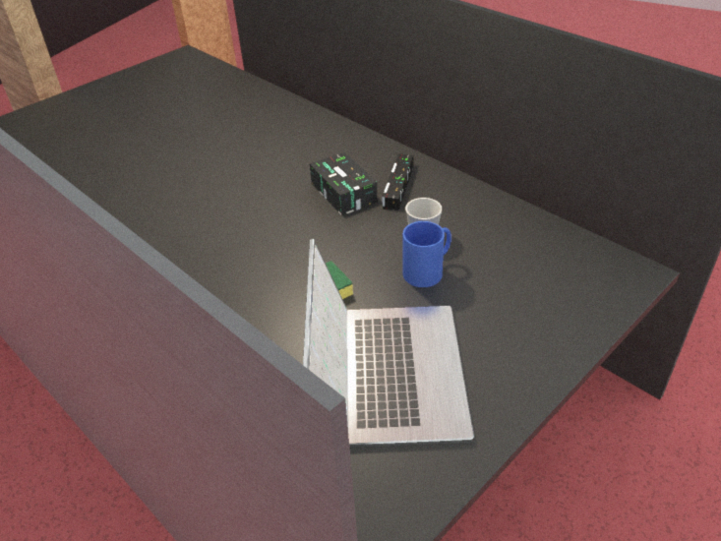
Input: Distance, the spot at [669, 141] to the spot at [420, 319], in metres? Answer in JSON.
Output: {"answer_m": 0.75}
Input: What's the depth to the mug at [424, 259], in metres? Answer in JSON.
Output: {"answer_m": 1.42}
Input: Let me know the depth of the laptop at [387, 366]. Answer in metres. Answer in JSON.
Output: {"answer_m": 1.30}
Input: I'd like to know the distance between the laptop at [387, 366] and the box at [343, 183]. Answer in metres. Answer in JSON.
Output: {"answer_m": 0.55}
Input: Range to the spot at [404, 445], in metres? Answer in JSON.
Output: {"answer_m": 1.18}
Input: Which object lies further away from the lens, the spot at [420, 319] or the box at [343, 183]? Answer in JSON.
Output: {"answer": "box at [343, 183]"}
